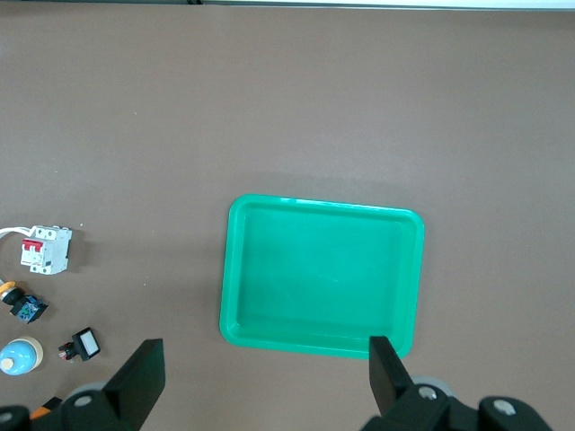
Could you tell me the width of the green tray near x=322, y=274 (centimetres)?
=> 33.0 centimetres
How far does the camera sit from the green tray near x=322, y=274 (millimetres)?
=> 617 millimetres
